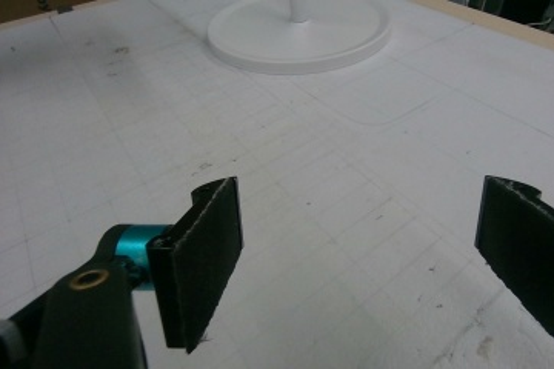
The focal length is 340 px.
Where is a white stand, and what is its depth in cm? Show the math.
Position in the image: (303, 36)
Opposite edges: (208, 36), (388, 36)
Size in pixels = 388 - 208 = 180 px
Physical size: about 19.4 cm
Depth = focal length * physical size / size in pixels = 340 * 19.4 / 180 = 36.6 cm
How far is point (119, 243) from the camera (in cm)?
7.6
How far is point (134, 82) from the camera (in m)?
0.324
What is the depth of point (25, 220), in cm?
21.0
